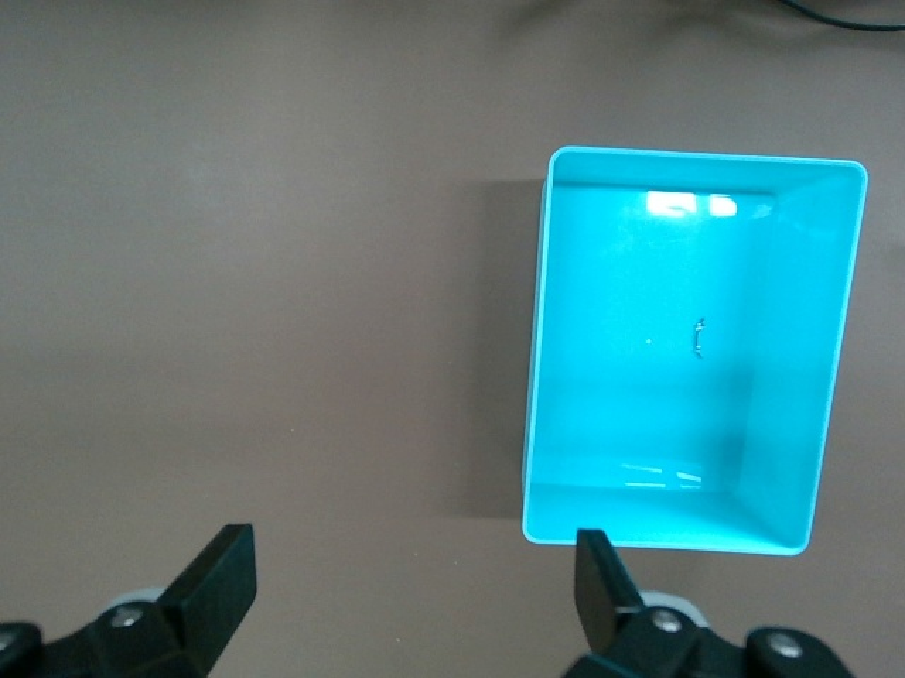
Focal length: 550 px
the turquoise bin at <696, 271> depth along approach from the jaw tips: 0.364 metres
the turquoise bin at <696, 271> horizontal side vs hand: right
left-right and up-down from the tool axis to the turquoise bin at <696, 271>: right by 0.243 metres, up by 0.084 metres
